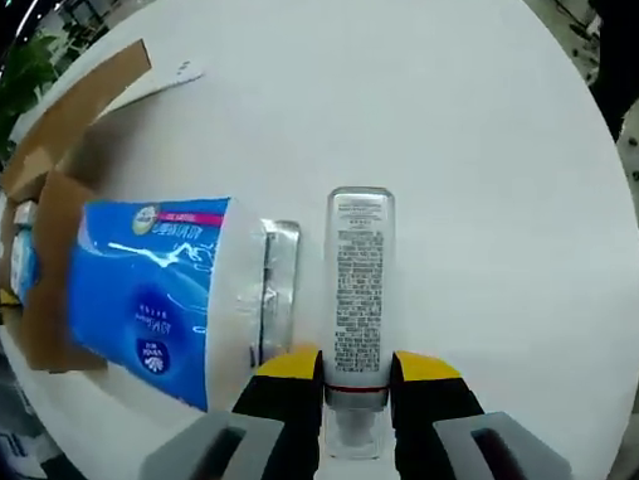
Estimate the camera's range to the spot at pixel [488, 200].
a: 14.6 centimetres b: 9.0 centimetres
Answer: a: 14.6 centimetres
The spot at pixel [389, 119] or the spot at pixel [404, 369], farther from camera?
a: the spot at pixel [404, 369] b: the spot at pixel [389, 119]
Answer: b: the spot at pixel [389, 119]
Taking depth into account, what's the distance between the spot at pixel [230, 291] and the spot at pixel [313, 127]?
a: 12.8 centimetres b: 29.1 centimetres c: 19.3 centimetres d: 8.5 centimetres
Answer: a: 12.8 centimetres
